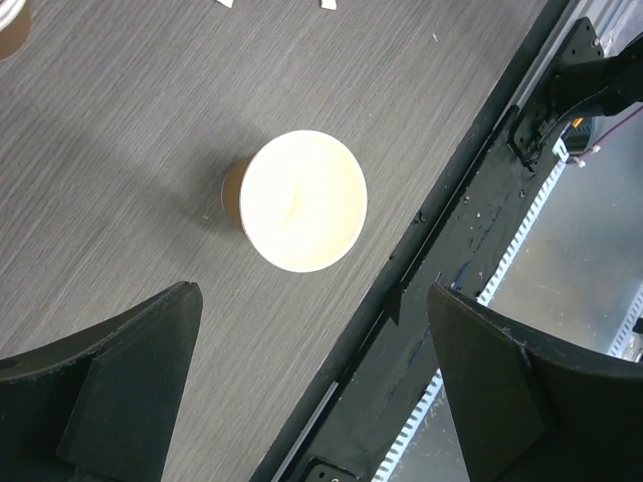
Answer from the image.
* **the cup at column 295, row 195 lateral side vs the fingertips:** left
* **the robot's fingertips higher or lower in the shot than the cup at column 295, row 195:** lower
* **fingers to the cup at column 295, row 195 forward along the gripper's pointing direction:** 166 mm
